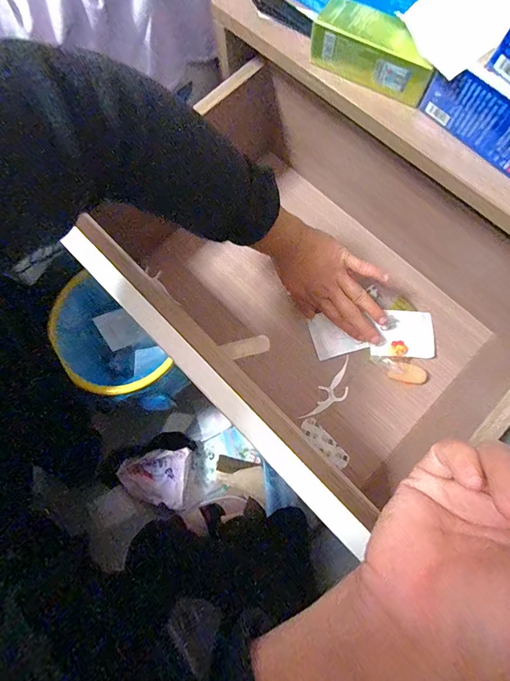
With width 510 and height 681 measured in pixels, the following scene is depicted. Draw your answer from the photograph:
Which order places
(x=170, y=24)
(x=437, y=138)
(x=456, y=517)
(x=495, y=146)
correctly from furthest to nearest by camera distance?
(x=170, y=24)
(x=437, y=138)
(x=495, y=146)
(x=456, y=517)

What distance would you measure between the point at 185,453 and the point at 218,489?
9.5cm

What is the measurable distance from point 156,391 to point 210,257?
0.727ft

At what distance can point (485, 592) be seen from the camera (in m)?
0.15

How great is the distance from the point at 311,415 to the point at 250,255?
22.8 cm

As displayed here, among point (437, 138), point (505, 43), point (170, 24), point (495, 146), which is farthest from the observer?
point (170, 24)

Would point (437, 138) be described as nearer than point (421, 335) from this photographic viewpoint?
Yes

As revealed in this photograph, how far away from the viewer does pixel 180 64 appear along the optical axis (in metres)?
0.41

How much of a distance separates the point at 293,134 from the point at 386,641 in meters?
0.51

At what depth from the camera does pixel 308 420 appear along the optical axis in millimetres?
458

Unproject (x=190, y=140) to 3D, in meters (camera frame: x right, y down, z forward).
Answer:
(-0.053, -0.163, 0.286)

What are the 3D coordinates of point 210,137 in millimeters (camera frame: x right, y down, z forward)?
(-37, -168, 291)

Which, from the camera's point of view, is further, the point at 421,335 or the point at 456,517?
the point at 421,335

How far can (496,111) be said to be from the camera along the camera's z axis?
10.35 inches

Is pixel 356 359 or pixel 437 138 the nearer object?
pixel 437 138

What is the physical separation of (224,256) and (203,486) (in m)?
0.44

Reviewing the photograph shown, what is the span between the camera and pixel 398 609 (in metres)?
0.16

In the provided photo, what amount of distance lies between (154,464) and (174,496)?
0.07 m

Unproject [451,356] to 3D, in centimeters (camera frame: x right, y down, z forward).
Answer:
(25.2, 2.0, 46.9)

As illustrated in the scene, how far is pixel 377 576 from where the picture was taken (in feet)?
0.55

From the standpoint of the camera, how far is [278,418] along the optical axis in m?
0.34

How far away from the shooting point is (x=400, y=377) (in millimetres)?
455

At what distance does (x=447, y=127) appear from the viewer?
11.79 inches
